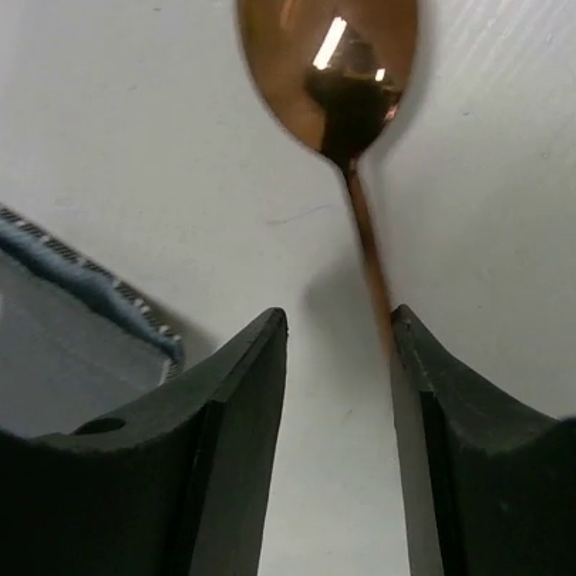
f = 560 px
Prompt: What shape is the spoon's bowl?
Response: Oval

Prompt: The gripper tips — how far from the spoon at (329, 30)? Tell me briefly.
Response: The Euclidean distance from the gripper fingertips to the spoon at (329, 30) is 72 millimeters.

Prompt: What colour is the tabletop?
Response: Off-white

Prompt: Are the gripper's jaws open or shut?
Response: The gripper's jaws are open, with a gap between them.

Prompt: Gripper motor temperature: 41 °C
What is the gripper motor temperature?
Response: 41 °C

